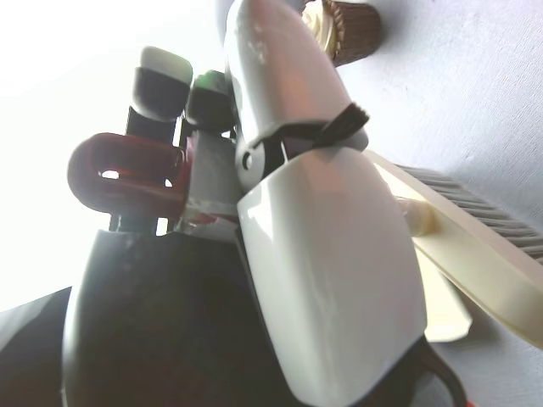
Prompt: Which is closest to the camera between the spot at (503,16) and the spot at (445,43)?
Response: It looks like the spot at (503,16) is nearer.

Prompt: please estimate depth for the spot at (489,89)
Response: Around 0.159m.

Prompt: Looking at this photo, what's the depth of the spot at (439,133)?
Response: 0.198m from the camera.

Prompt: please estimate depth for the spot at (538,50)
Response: It's roughly 0.132m from the lens.

